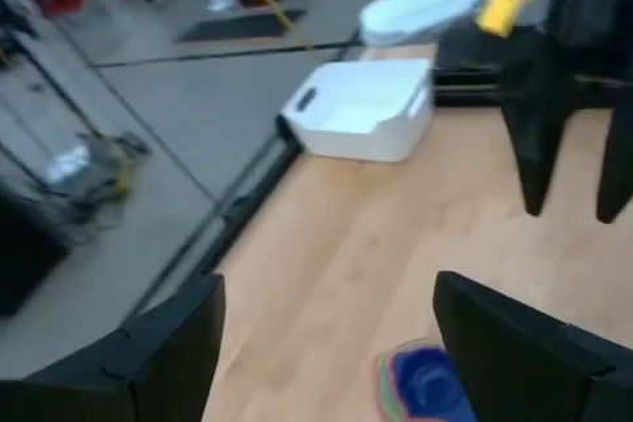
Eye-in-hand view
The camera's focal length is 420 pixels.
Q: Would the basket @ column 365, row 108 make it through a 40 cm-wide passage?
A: yes
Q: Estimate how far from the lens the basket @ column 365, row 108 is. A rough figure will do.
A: About 68 cm from the camera.
